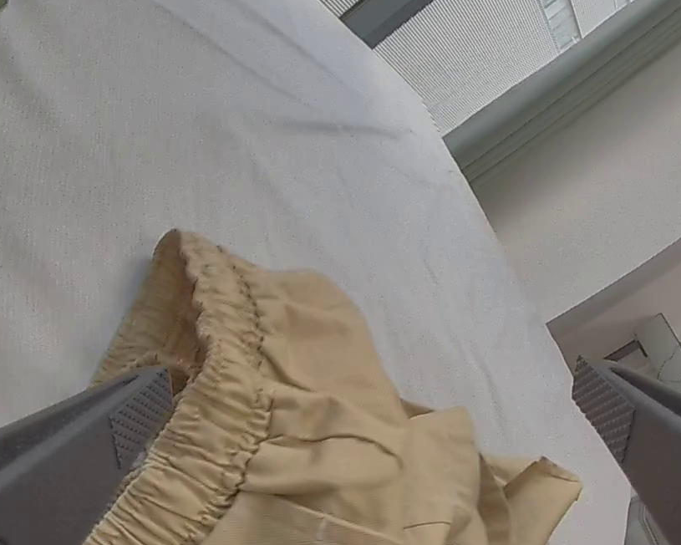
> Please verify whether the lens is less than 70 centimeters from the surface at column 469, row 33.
No.
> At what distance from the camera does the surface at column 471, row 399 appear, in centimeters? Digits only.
46.8
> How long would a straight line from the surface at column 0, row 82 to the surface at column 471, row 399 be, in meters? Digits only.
0.493
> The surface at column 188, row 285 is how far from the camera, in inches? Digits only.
7.9
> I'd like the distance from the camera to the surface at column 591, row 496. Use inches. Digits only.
25.1
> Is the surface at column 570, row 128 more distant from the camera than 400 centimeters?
No.
